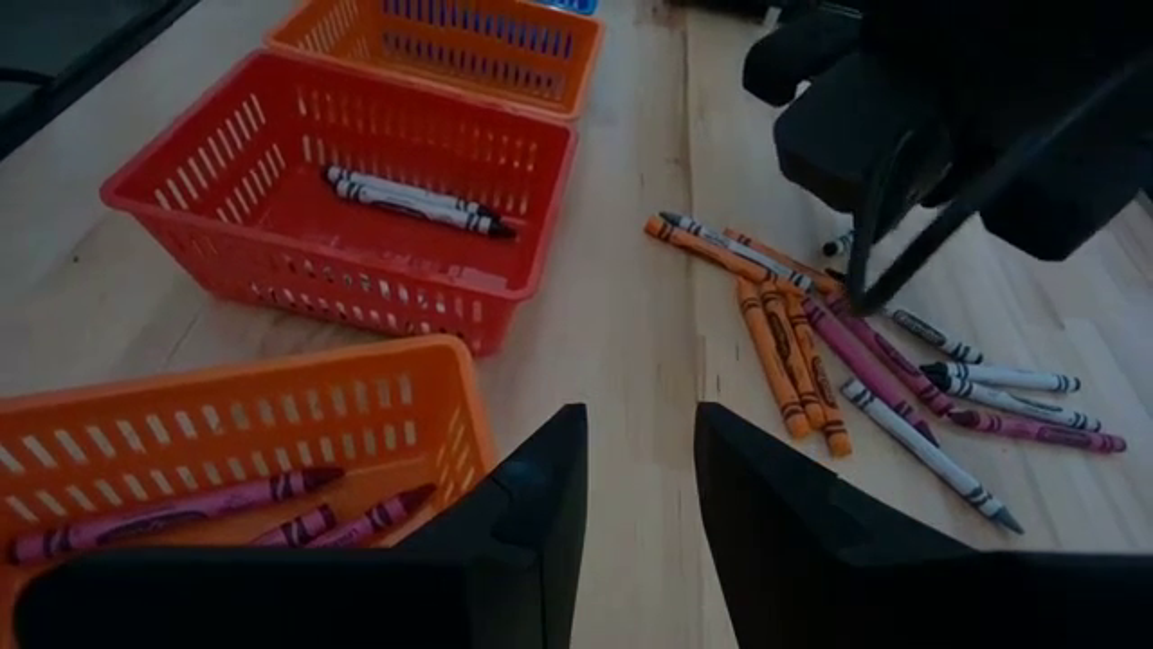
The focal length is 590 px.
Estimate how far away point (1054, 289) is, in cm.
36.7
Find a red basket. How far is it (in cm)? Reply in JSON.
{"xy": [298, 251], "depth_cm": 20.4}
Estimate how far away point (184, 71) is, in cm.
33.3
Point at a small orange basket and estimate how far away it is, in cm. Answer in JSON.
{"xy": [366, 408], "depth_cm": 19.2}
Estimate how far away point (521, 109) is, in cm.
27.2
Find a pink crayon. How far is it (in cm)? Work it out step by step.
Pixel: (838, 341)
Endpoints: (803, 301), (935, 444)
Span in pixels = sqrt((935 - 803)^2 + (444 - 301)^2) = 195 px
Real span: about 9.0 cm
Depth = focal length * real span / span in pixels = 590 * 9.0 / 195 = 27.2 cm
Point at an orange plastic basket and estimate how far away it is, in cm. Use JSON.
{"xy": [510, 51], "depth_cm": 35.8}
